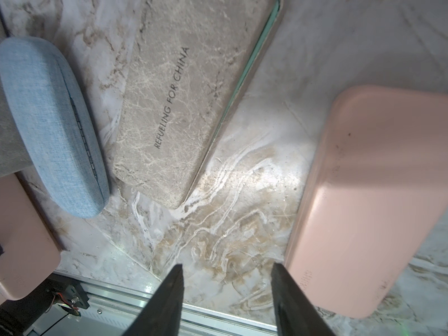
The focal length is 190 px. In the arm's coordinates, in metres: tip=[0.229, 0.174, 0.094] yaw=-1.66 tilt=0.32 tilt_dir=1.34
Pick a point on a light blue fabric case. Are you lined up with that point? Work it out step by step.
Light blue fabric case: pixel (45, 98)
Where the gripper would land: (259, 190)
Gap right in the image: about -0.163 m
Gap up in the image: about 0.070 m
Image right, in the arm's axes = (cos(yaw), sin(yaw)) = (cos(-1.66), sin(-1.66)) = (-0.089, -0.996)
Image up, in the arm's axes = (-sin(yaw), cos(yaw)) = (0.996, -0.089)
Move = gap right * image right + gap up * image up = -0.163 * (-0.089, -0.996) + 0.070 * (0.996, -0.089) = (0.084, 0.156) m
Target = tip + move = (0.229, 0.174) + (0.084, 0.156) = (0.313, 0.330) m
Distance to move = sqrt(0.084^2 + 0.156^2) = 0.177 m
Lined up (within 0.02 m)? 0.177 >= 0.02, so no
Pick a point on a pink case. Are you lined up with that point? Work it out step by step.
Pink case: pixel (405, 142)
Where the gripper would land: (259, 190)
Gap right in the image: about 0.076 m
Gap up in the image: about 0.057 m
Image right, in the arm's axes = (cos(yaw), sin(yaw)) = (cos(-1.66), sin(-1.66)) = (-0.089, -0.996)
Image up, in the arm's axes = (-sin(yaw), cos(yaw)) = (0.996, -0.089)
Move = gap right * image right + gap up * image up = 0.076 * (-0.089, -0.996) + 0.057 * (0.996, -0.089) = (0.050, -0.081) m
Target = tip + move = (0.229, 0.174) + (0.050, -0.081) = (0.279, 0.093) m
Distance to move = sqrt(0.050^2 + (-0.081)^2) = 0.095 m
Lined up (within 0.02 m)? 0.095 >= 0.02, so no
